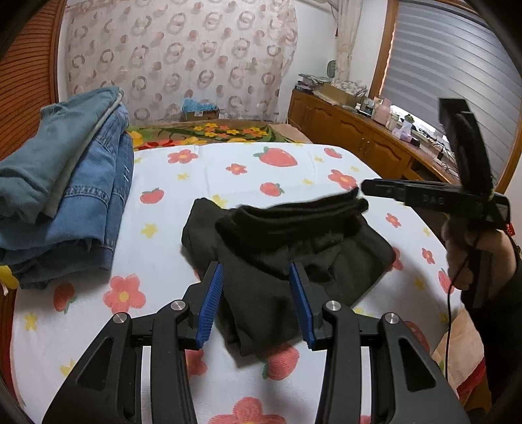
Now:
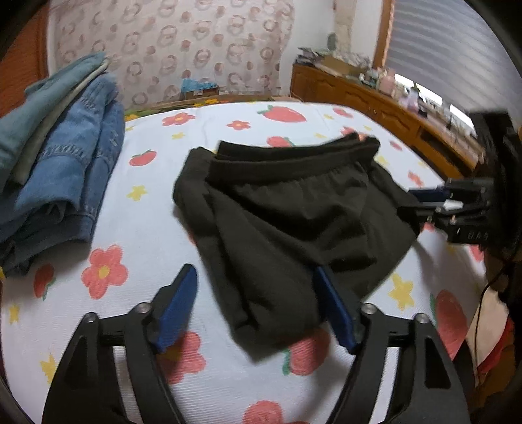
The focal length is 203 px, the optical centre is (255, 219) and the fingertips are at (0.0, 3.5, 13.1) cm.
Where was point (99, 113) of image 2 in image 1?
[115, 152]
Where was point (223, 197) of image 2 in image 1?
[223, 248]
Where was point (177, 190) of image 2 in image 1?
[186, 235]
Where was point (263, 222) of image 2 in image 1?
[256, 271]
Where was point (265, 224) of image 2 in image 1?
[257, 272]
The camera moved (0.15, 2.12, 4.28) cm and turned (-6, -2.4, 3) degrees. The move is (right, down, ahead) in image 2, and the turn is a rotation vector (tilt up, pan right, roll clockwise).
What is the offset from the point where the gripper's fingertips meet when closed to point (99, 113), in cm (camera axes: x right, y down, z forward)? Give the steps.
Match in image 1: (115, 152)
Lens distortion: too large to triangulate
Depth by eye ~ 14.3 cm
Right of the camera ~ -16.4 cm
Down from the camera ~ -11.2 cm
From the fingertips = (right, down, depth) - fingertips = (-16.4, -11.2, 14.3) - (0.0, 3.5, 13.1) = (-16.4, -14.7, 1.2) cm
Between the fingers? no
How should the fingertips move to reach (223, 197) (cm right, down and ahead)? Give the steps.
Match in image 1: (223, 248)
Lens distortion: small
With the camera's turn undone = (223, 248) rotated by (6, 2.4, -3) degrees = (233, 228)
Parallax in y = 228 - 197 = 31 px
Pixels from centre = 228 - 219 = 9 px
Depth = (focal length * move down - pixels from centre * move ahead) / parallax = (203 * 2.12 - 9 * 4.28) / 31 = (430.36 - 38.52) / 31 = 391.84 / 31 = 12.6 cm
Right of the camera = (x - centre x) * depth / focal length = (223 - 255) * 12.6 / 203 = -2.0 cm
Down from the camera = (y - centre y) * depth / focal length = (197 - 219) * 12.6 / 203 = -1.4 cm
From the fingertips = (right, down, depth) - fingertips = (-2.0, -1.4, 12.6) - (0.0, 3.5, 13.1) = (-2.0, -4.9, -0.5) cm
Between the fingers? no
